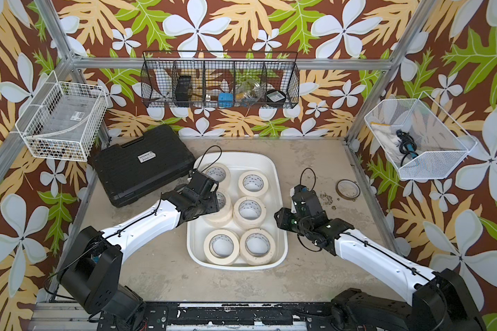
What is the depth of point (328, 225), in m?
0.626
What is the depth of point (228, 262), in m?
0.792
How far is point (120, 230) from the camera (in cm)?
48.2
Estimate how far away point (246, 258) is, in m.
0.800
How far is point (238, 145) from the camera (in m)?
1.222
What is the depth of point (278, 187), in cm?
94.7
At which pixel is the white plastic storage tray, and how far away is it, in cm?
(246, 231), 86.6 cm
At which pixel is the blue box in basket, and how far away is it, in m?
(226, 99), 0.969 m
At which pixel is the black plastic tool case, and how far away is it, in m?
(136, 167), 1.051 m
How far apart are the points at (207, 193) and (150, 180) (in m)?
0.372
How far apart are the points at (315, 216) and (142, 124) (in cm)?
89.0
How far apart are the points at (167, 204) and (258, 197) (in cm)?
44.0
